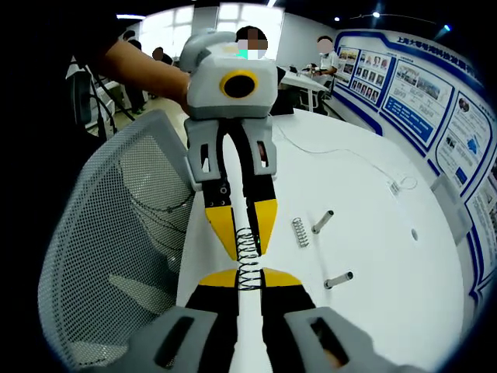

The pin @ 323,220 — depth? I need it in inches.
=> Approximately 9.7 in
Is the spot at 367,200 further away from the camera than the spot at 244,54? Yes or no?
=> Yes
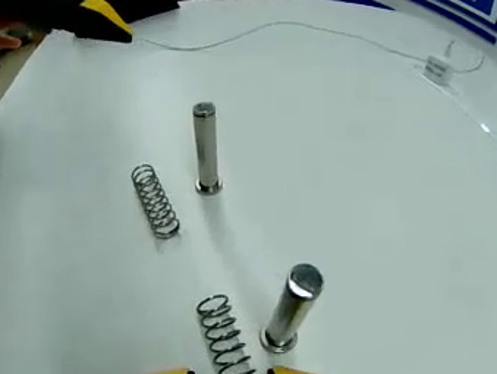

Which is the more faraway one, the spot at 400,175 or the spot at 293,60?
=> The spot at 293,60
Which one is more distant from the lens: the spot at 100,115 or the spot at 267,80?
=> The spot at 267,80
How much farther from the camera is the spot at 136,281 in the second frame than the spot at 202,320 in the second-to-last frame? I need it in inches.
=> 3.8 in
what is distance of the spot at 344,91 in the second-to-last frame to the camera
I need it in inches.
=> Approximately 110.8 in
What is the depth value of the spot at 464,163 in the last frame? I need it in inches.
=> Approximately 9.4 in
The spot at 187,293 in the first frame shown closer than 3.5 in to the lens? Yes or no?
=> No
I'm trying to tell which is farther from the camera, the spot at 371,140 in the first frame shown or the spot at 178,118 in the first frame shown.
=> The spot at 178,118 in the first frame shown
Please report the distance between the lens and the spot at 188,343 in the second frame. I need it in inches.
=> Approximately 4.8 in
